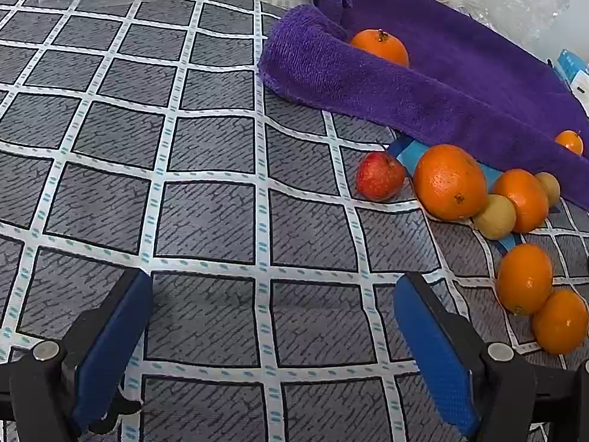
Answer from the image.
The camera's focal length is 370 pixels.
> Let me know the depth of the small red fruit located at [382, 176]. Give it in m. Digits only.
0.162
> What distance is the purple towel from the camera at in m? Digits only.
0.201
> i wonder if the small red fruit located at [382, 176] is wider than 0.044 m
True or false?
False
